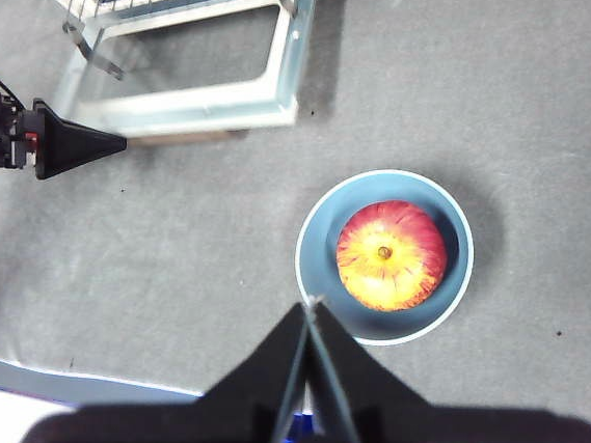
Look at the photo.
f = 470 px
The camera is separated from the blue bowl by 13 in.
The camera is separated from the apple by 12 in.
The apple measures 3 in across.
